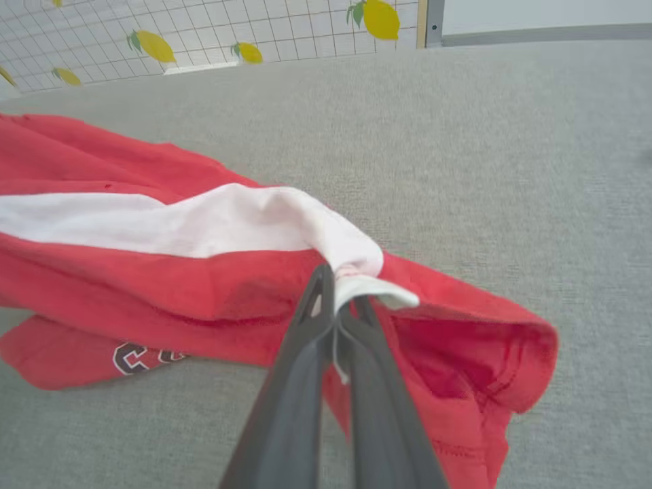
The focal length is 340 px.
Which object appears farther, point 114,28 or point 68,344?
point 114,28

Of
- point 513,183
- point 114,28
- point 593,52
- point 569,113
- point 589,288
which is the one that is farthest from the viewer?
point 114,28

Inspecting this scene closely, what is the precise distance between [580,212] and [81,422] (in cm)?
31.3

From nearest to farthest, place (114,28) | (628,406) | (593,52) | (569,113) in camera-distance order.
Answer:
(628,406), (569,113), (593,52), (114,28)

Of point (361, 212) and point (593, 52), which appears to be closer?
point (361, 212)

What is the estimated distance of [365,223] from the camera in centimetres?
21.8

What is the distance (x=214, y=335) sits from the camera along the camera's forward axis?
16.8cm

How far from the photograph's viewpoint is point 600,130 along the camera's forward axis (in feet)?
0.777

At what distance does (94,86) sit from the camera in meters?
0.421

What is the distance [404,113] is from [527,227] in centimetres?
13.7

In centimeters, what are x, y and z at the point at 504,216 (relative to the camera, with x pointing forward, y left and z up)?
(20.6, -10.9, 1.7)

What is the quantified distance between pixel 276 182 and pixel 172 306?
0.414 ft

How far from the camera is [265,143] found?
281mm

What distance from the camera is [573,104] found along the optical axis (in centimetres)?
25.8

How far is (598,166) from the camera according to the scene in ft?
0.715

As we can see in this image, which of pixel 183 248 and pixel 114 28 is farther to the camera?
pixel 114 28

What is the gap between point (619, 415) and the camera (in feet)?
0.479

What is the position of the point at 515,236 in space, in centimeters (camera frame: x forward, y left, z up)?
(19.8, -11.2, 0.5)

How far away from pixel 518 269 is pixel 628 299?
53mm

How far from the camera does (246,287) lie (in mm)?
151

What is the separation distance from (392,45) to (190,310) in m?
0.821

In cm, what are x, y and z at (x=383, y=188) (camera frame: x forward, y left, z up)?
(23.2, -4.0, 3.8)

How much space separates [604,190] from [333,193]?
171 mm
